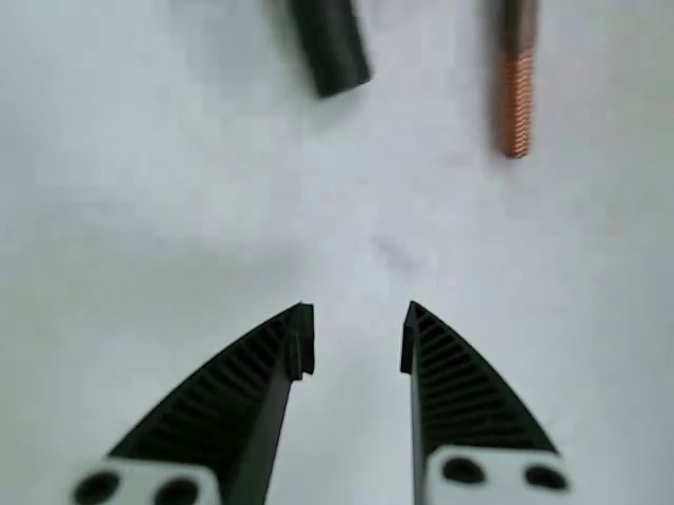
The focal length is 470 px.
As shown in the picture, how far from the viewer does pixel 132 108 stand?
0.161m

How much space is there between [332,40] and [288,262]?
0.250ft

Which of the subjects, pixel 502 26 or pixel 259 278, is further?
pixel 259 278

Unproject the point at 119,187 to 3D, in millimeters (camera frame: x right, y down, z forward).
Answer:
(-77, -23, 169)

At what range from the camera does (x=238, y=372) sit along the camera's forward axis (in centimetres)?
10.4

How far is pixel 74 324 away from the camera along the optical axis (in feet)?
0.610

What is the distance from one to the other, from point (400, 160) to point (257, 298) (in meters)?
0.073

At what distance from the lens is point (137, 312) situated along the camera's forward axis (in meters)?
0.183

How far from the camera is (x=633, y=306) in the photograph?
0.558 feet

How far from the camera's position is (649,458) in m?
0.187

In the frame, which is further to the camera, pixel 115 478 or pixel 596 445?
pixel 596 445

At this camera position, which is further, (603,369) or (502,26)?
(603,369)

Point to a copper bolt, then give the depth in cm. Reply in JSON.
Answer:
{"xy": [515, 95], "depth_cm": 14.7}

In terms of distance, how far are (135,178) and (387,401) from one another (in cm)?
12.6

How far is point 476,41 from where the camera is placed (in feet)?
0.489

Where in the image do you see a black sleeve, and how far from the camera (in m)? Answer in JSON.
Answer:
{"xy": [329, 47], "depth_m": 0.138}

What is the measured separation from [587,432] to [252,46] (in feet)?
0.616

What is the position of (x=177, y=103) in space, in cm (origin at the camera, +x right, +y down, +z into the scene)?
(-5.4, -5.0, 16.0)

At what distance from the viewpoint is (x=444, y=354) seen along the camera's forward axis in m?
0.108
